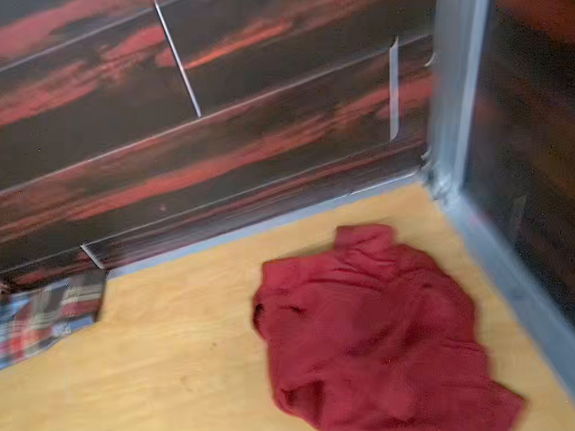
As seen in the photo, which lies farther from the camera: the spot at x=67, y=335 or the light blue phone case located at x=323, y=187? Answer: The camera can't see the light blue phone case from here.
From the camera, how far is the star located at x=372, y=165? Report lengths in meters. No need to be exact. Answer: This image doesn't seem to have a star in it.
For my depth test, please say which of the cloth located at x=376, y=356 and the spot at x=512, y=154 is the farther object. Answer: the spot at x=512, y=154
